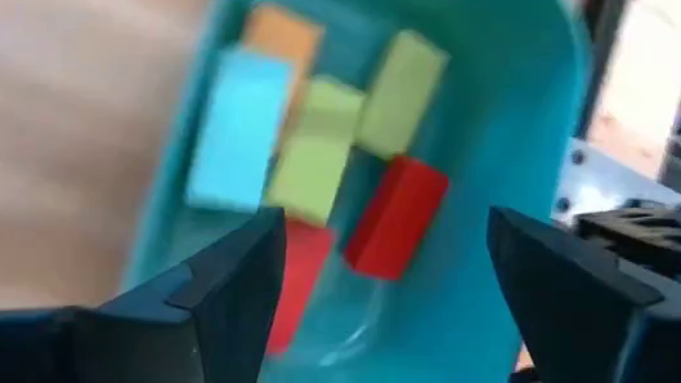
Please give the horizontal and the vertical move that line up the jaws with the light blue bar near column 237, row 132. (in inches)
2.2 to the left, then 0.3 up

Would moving the gripper 9 inches in its pointing direction leave it still before the bin near column 538, row 74?
no

Along the approach direction, how far must the gripper still advance to reach the light blue bar near column 237, row 132 in inches? Leave out the unit.
2.2

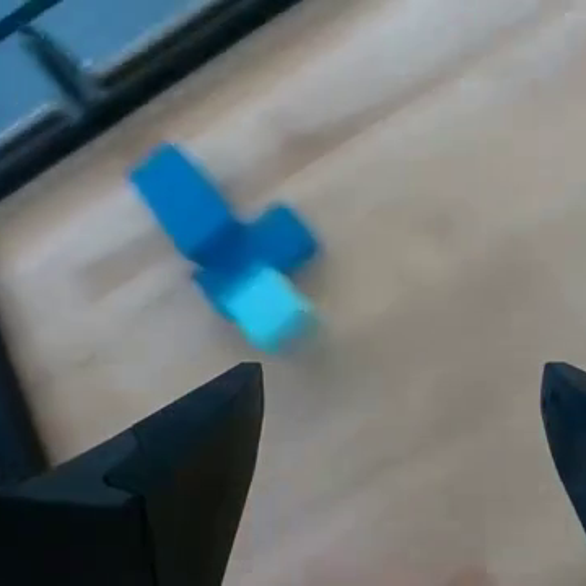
Would moving the gripper 3 inches in its pointing direction leave it still before the blue blocks near column 227, row 258?
yes

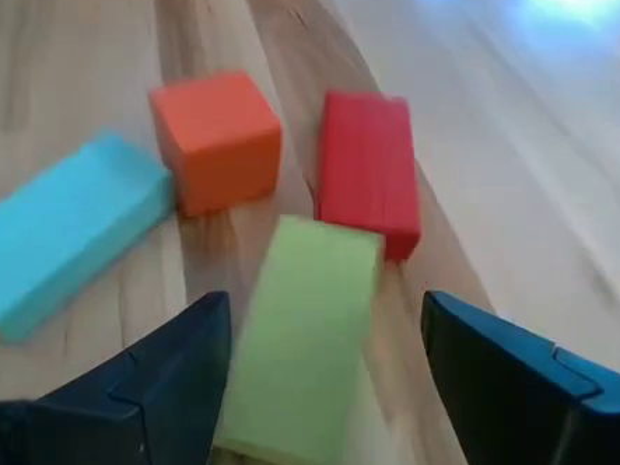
Would moving the gripper 0.9 inches in its pointing direction leave it still before the red bar near column 368, row 168?
yes

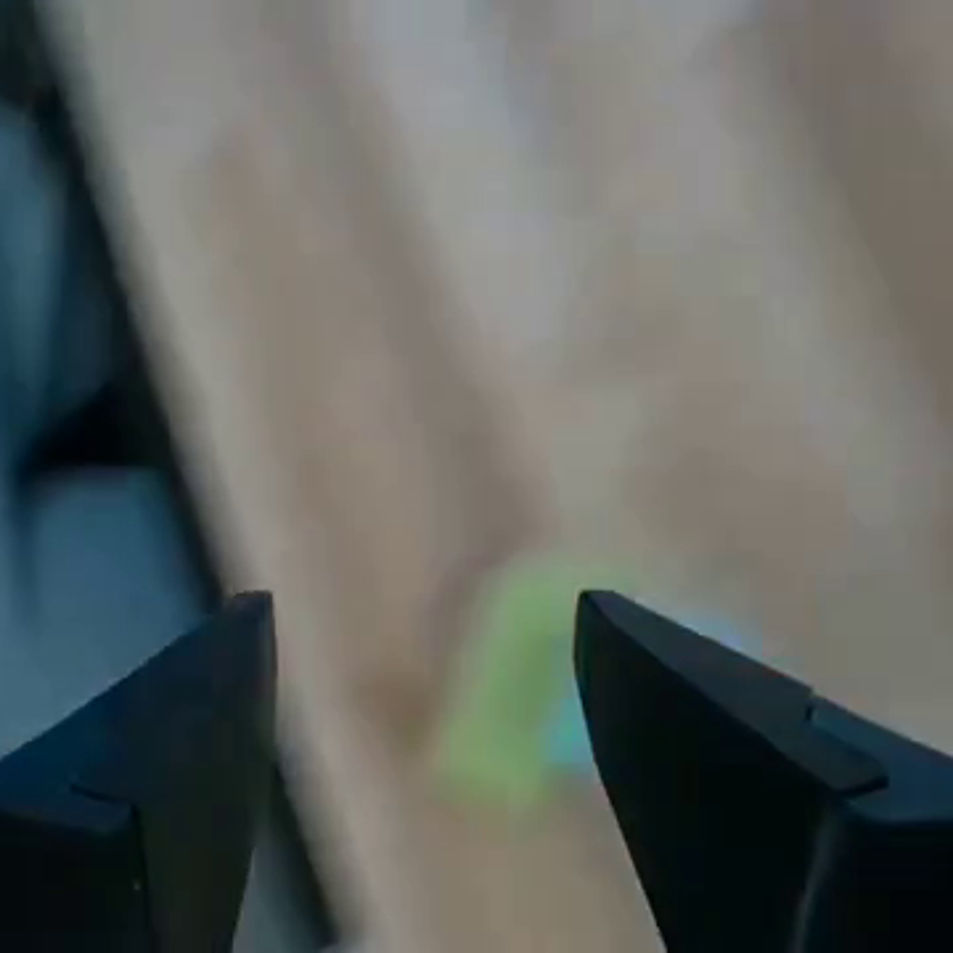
Would moving the gripper 5.5 inches in its pointing direction leave it still before the green block near column 512, row 681?
no

